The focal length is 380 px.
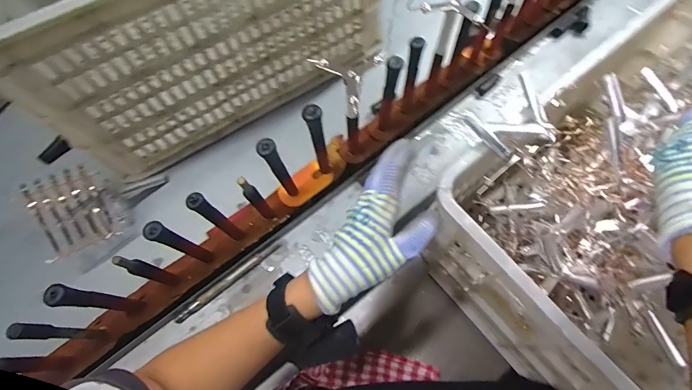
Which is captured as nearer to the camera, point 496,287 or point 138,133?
point 496,287

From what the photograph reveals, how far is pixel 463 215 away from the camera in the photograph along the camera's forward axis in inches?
16.90

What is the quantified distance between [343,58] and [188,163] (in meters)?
0.32

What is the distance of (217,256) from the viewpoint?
52.7 centimetres

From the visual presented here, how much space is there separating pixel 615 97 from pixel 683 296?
275 millimetres

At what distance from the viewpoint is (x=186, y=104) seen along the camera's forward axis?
54.9 centimetres

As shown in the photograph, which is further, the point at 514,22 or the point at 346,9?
the point at 514,22

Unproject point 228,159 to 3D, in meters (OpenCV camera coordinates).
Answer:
(-0.193, -0.059, 0.620)

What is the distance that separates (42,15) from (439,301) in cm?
66.4

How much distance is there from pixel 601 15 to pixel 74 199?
0.92 m

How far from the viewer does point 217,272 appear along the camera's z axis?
525mm

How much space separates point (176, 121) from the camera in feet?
1.86

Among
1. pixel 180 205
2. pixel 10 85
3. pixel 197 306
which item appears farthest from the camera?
pixel 180 205

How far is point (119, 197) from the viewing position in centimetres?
56.4

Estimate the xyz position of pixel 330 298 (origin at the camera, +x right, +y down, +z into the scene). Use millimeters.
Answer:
(-14, 95, 346)

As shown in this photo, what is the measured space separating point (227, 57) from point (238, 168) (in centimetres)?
17.8

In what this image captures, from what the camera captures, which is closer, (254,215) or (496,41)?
(254,215)

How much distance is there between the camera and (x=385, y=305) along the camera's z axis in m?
0.68

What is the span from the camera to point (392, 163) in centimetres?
37.2

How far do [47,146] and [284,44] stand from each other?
1.498 feet

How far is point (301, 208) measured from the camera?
1.842 ft

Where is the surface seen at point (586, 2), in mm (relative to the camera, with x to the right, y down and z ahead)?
(446, -357, 698)

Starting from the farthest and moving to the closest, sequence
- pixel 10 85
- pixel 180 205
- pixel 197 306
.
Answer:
pixel 180 205
pixel 197 306
pixel 10 85
